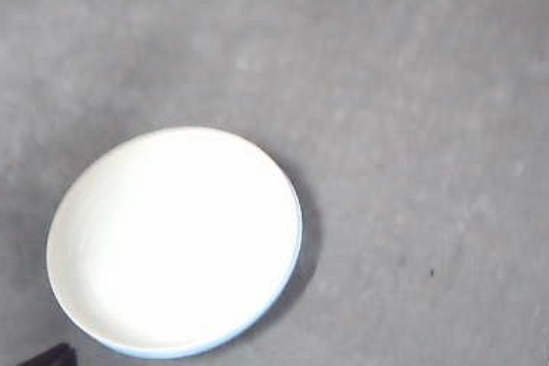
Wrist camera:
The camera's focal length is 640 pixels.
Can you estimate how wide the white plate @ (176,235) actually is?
about 19.9 cm

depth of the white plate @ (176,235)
about 53.9 cm

